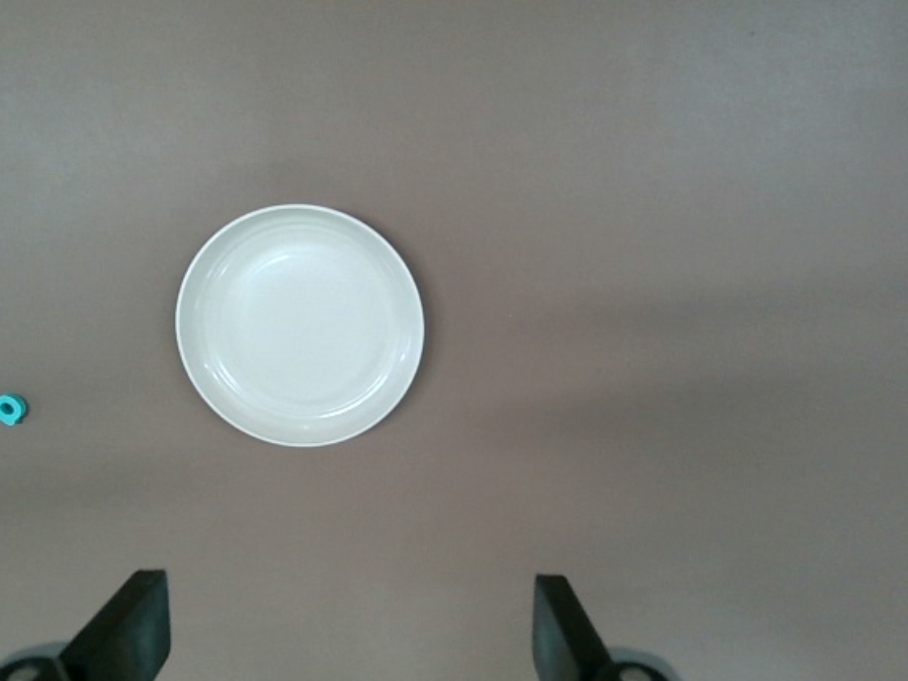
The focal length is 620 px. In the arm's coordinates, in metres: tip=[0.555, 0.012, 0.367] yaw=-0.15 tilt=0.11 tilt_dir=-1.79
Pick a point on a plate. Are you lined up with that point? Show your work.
Plate: pixel (299, 310)
Spot straight below the gripper: (383, 335)
Error right in the picture ≈ -0.069 m
Error up in the picture ≈ 0.021 m
Picture right, in the arm's axes = (cos(yaw), sin(yaw)) = (cos(-0.15), sin(-0.15)) = (0.989, -0.149)
Picture up, in the arm's axes = (-sin(yaw), cos(yaw)) = (0.149, 0.989)
Move = error right × picture right + error up × picture up = -0.069 × (0.989, -0.149) + 0.021 × (0.149, 0.989) = (-0.065, 0.031) m
Target = tip + move = (0.555, 0.012) + (-0.065, 0.031) = (0.490, 0.043) m
Length of the move = √((-0.065)² + 0.031²) = 0.072 m
Lined up (within 0.02 m)? 0.072 ≥ 0.02, so no
